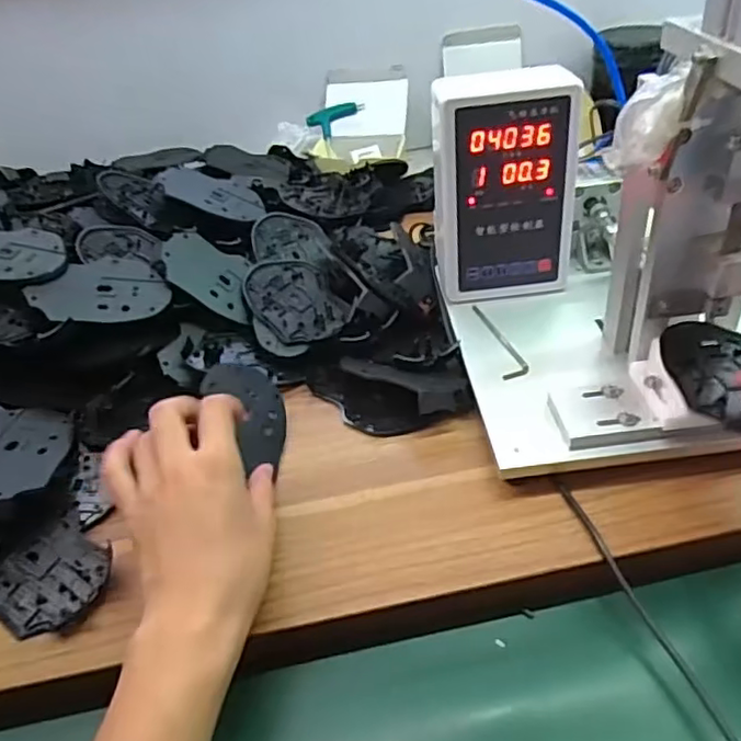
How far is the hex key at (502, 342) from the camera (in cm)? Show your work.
Edge pixels: (476, 305), (509, 380)
Physical size ≈ 6.8 cm
Size in pixels = √((509 − 476)² + (380 − 305)²) = 82 px
Focal length ≈ 670 px
Distance from the camera = focal length × physical size / size in pixels = 670 × 6.8 / 82 = 55.6 cm
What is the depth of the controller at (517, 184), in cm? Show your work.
Edge pixels: (506, 70), (512, 297)
Physical size ≈ 19.1 cm
Size in pixels = √((512 − 506)² + (297 − 70)²) = 227 px
Distance from the camera = focal length × physical size / size in pixels = 670 × 19.1 / 227 = 56.4 cm
